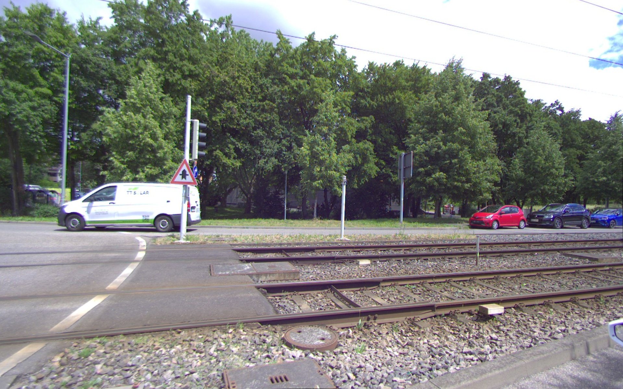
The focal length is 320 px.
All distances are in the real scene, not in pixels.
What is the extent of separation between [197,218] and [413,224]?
11.0m

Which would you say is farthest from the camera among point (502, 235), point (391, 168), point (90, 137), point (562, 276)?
point (391, 168)

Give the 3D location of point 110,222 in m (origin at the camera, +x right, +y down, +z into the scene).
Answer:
(-7.74, 0.94, 12.16)

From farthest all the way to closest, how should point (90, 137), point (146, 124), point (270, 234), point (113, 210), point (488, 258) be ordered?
point (90, 137), point (146, 124), point (113, 210), point (270, 234), point (488, 258)

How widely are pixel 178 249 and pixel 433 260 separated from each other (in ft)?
20.5

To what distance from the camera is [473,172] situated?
20967 mm

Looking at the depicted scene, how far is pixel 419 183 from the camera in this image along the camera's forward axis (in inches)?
874

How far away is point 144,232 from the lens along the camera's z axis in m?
10.4

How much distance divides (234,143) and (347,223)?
10459 mm

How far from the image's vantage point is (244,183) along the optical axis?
1772 inches

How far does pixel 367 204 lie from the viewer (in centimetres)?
3089

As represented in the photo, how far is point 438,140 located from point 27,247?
20409mm

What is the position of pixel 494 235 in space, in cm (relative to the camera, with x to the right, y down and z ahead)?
(740, 154, 1312)

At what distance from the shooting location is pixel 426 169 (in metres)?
21.5

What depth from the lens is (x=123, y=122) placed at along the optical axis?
58.5 feet

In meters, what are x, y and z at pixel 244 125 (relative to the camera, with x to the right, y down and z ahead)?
(-5.11, -5.05, 23.46)

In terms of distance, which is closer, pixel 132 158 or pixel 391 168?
pixel 132 158

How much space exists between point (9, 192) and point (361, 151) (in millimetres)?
24924

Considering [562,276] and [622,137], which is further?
[622,137]

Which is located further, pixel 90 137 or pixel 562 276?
pixel 90 137

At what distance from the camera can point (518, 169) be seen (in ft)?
83.8

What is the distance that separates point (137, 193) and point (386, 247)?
31.0 feet

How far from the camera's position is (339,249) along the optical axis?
9350 millimetres
